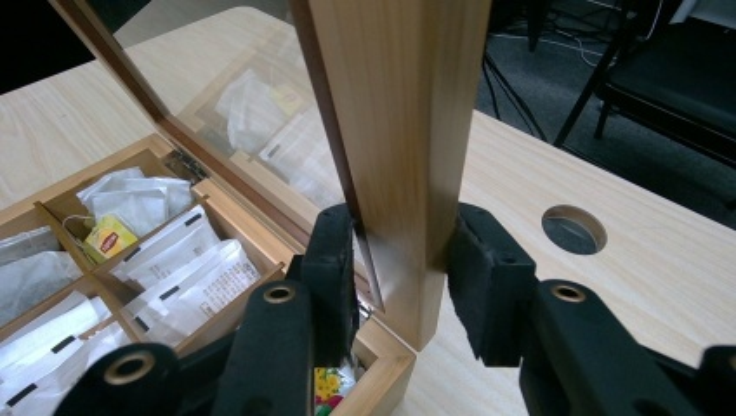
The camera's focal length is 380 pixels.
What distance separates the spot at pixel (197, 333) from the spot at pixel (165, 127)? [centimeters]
14.9
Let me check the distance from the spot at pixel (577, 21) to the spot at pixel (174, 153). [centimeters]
216.5
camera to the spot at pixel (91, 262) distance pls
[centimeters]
21.3
